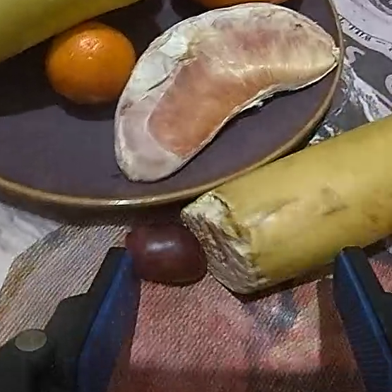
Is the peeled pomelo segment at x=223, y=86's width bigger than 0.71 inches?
Yep

